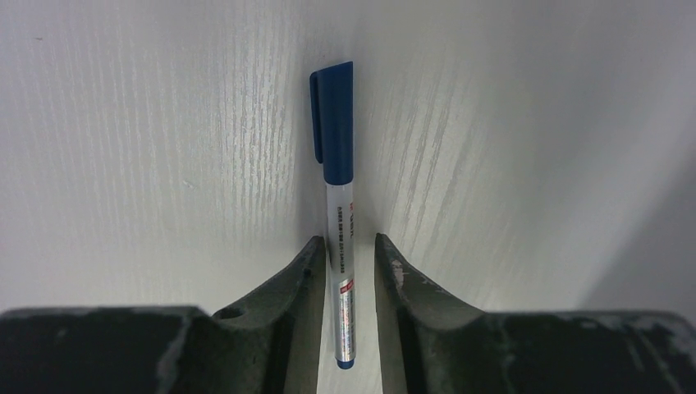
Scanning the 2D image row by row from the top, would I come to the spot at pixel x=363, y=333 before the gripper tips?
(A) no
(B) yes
A
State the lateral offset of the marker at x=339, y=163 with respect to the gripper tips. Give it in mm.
left: 3 mm
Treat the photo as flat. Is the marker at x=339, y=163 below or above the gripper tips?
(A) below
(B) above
B
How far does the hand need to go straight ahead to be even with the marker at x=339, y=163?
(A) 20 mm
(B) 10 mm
B
